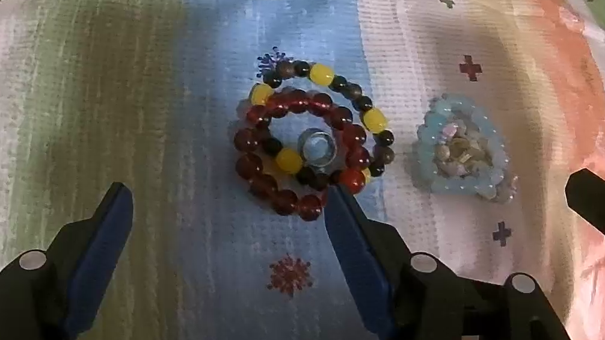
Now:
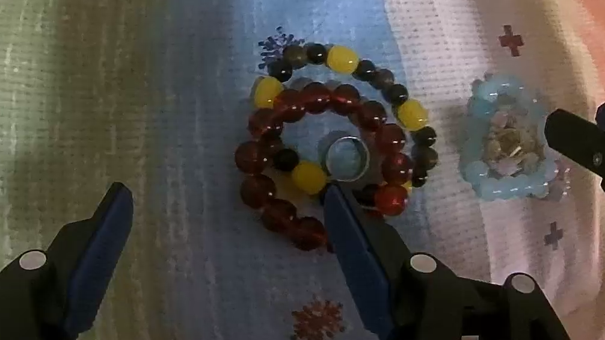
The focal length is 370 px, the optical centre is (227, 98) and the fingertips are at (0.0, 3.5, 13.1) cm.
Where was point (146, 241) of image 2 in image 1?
[161, 196]
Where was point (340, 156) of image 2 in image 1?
[314, 147]
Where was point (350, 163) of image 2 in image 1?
[322, 153]
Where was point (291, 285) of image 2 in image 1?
[270, 243]
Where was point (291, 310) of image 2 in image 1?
[269, 263]
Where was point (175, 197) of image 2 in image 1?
[186, 166]
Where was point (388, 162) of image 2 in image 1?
[350, 153]
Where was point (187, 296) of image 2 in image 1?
[188, 243]
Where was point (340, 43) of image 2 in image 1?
[321, 61]
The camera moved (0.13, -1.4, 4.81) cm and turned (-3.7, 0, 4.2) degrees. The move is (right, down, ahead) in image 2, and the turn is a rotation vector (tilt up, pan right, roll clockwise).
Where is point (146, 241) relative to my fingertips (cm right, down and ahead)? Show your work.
Match in image 1: (161, 196)
Lens distortion: small
With the camera's turn undone = (161, 196) rotated by (3.7, 0, -4.2) degrees = (168, 175)
Disparity in y = 175 - 241 = -66 px
Pixels from centre = 175 - 98 = 77 px
Depth = (focal length × move down - pixels from centre × move ahead) / disparity = (370 × (-1.4) - 77 × 4.81) / (-66) = (-518 - 370.37) / (-66) = -888.37 / (-66) = 13.5 cm
Right of the camera ≈ -3.2 cm
Down from the camera ≈ 5.6 cm
From the fingertips = (right, down, depth) - fingertips = (-3.2, 5.6, 13.5) - (0.0, 3.5, 13.1) = (-3.2, 2.1, 0.4) cm
If I closed now, would that point be between the fingertips? no
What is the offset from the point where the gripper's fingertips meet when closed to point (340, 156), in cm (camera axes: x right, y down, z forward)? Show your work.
Match in image 1: (314, 147)
Lens distortion: small
With the camera's turn undone = (314, 147) rotated by (3.7, 0, -4.2) degrees = (316, 116)
Disparity in y = 116 - 156 = -40 px
Pixels from centre = 116 - 98 = 18 px
Depth = (focal length × move down - pixels from centre × move ahead) / disparity = (370 × (-1.4) - 18 × 4.81) / (-40) = (-518 - 86.58) / (-40) = -604.58 / (-40) = 15.1 cm
Right of the camera ≈ 4.8 cm
Down from the camera ≈ 2.5 cm
From the fingertips = (right, down, depth) - fingertips = (4.8, 2.5, 15.1) - (0.0, 3.5, 13.1) = (4.8, -1.0, 2.0) cm
If I closed now, would that point be between the fingertips? no
